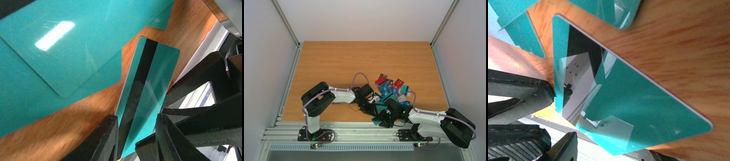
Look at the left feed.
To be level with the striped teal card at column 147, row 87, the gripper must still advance 2.3 centimeters.
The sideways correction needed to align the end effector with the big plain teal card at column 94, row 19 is 1.6 centimeters to the left.
